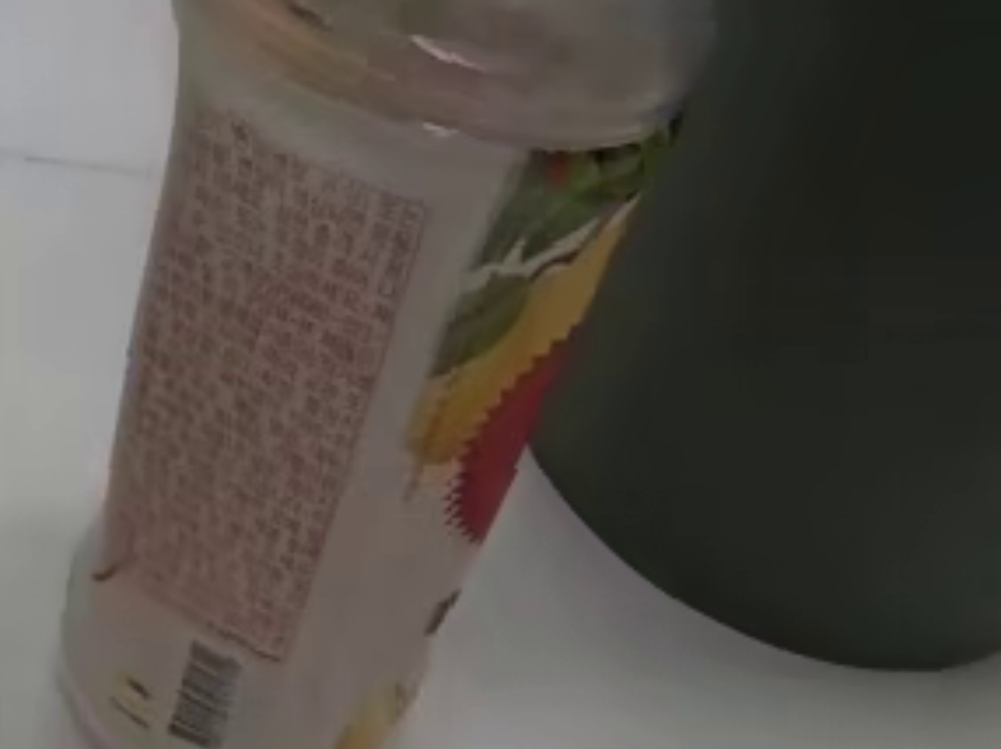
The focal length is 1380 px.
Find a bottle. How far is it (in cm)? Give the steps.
Location: (379, 264)
Opposite edges: (181, 37), (674, 119)
Size in pixels = √((674 - 181)² + (119 - 37)²) = 500 px
Real size ≈ 5.9 cm
Depth = focal length × real size / size in pixels = 1380 × 5.9 / 500 = 16.3 cm
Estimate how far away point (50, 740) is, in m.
0.246
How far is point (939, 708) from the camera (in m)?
0.312
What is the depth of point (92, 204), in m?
0.362
